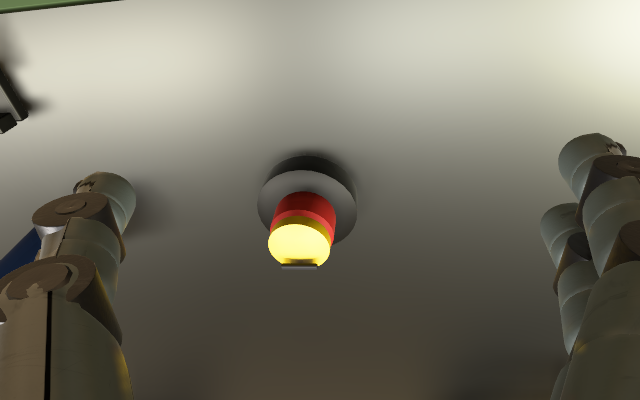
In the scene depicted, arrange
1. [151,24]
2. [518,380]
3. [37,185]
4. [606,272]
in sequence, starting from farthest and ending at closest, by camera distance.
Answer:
[518,380]
[37,185]
[151,24]
[606,272]

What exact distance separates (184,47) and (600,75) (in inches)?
13.79

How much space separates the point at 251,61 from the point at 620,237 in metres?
0.331

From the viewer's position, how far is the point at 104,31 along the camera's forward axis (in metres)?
0.351

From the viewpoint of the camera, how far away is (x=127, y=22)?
34.3 cm

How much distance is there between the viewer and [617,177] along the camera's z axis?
0.090m

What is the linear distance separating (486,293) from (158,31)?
46.2cm

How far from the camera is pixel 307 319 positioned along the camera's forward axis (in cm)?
57.5

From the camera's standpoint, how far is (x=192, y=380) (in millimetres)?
729

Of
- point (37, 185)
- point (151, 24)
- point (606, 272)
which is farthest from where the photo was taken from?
point (37, 185)

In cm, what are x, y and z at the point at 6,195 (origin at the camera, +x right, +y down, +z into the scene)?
(-38.4, -0.6, 49.0)

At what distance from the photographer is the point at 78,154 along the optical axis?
43.8 cm

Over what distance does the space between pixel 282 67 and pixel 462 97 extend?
16.0 centimetres

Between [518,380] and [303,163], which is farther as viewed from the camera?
[518,380]

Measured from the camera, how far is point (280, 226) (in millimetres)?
359

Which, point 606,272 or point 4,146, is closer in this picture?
point 606,272

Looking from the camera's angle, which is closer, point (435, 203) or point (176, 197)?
point (435, 203)

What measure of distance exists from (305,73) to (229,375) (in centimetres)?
56.5

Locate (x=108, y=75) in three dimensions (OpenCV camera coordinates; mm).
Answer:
(-199, -117, 376)

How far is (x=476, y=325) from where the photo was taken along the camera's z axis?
0.540m

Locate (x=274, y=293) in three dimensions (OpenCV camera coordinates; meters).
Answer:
(-0.062, 0.128, 0.547)

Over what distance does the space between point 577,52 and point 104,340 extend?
0.374 meters

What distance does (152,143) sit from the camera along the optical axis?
1.371 feet
